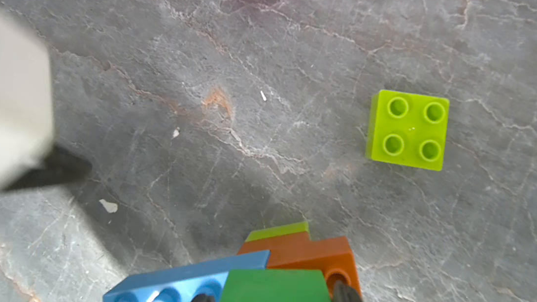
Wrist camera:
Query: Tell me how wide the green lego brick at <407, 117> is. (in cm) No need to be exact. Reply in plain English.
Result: That'd be about 3 centimeters.
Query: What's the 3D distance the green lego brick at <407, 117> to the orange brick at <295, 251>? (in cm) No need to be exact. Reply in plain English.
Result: Somewhere around 8 centimeters.
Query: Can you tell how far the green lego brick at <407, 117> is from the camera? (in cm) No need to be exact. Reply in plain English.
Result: Around 15 centimeters.
